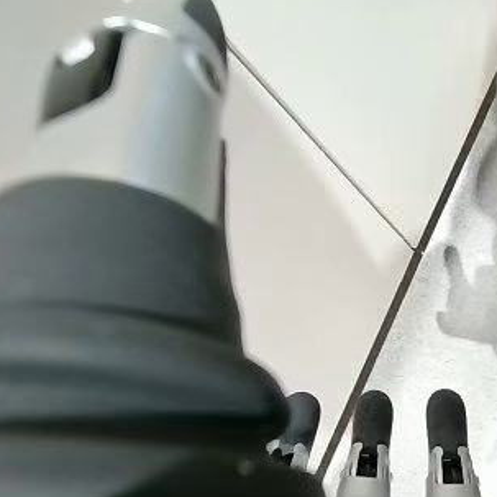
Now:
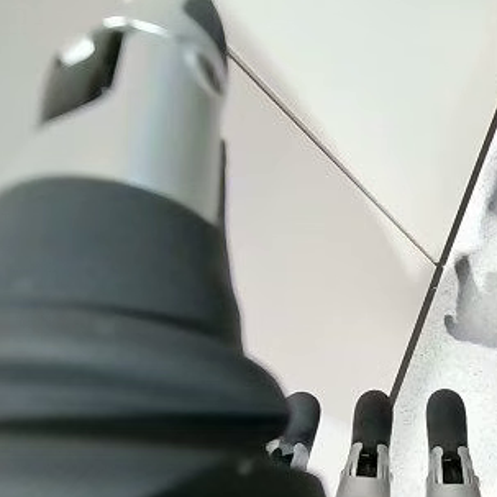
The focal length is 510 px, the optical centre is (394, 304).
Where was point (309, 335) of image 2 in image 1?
[274, 310]
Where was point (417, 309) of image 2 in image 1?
[391, 293]
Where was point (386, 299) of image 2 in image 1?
[359, 281]
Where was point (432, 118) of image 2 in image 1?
[416, 101]
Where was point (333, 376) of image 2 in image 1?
[299, 354]
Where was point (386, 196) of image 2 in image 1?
[363, 175]
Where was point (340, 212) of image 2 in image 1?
[313, 187]
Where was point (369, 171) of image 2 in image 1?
[346, 148]
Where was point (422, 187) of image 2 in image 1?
[402, 170]
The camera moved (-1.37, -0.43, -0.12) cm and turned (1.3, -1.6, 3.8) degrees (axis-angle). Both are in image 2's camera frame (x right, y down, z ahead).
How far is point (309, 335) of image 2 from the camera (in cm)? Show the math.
In image 1: (274, 310)
Lens distortion: small
Corrected for the turn = (274, 310) rotated by (-1.3, 1.6, -3.8) degrees = (290, 329)
Shift in x = 290 − 309 = -19 px
Pixels from centre = 290 − 394 = -104 px
Depth = (focal length × move right − pixels from centre × move ahead) ÷ shift = (510 × (-1.37) − (-104) × (-0.12)) ÷ (-19) = (-698.7 − 12.48) ÷ (-19) = -711.18 ÷ (-19) = 37.4 cm
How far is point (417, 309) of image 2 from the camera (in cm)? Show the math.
In image 1: (391, 293)
Lens distortion: small
Corrected for the turn = (391, 293) rotated by (-1.3, 1.6, -3.8) degrees = (405, 304)
Shift in x = 405 − 417 = -12 px
Pixels from centre = 405 − 394 = 11 px
Depth = (focal length × move right − pixels from centre × move ahead) ÷ shift = (510 × (-1.37) − 11 × (-0.12)) ÷ (-12) = (-698.7 − (-1.32)) ÷ (-12) = -697.38 ÷ (-12) = 58.1 cm
